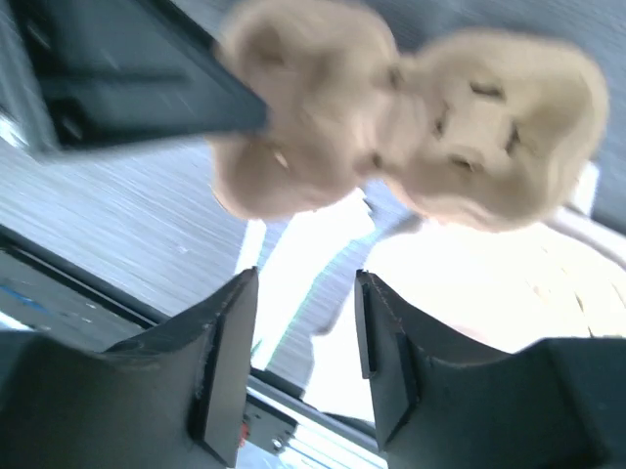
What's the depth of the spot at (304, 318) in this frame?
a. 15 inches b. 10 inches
a

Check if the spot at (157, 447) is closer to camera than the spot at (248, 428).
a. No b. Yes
b

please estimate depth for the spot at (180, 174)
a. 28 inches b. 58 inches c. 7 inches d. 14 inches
d

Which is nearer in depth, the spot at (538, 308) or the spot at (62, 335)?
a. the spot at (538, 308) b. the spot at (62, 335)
a

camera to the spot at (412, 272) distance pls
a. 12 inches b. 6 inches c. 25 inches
a

